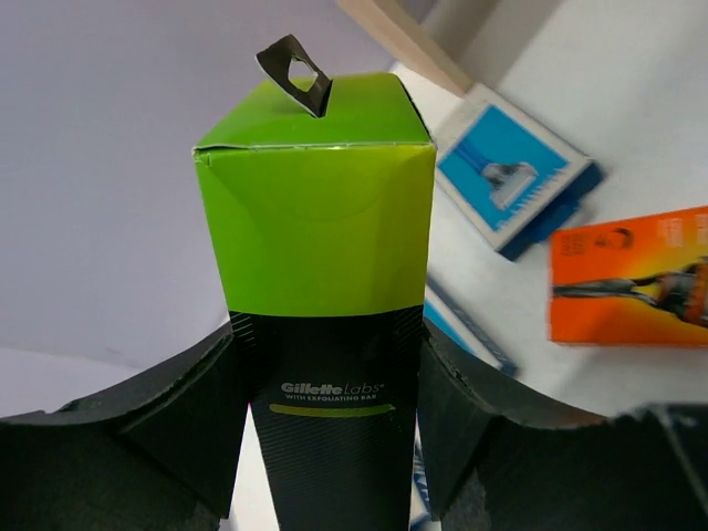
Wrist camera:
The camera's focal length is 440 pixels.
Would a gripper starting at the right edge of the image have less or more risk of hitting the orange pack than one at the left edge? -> more
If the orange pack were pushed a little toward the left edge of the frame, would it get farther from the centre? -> no
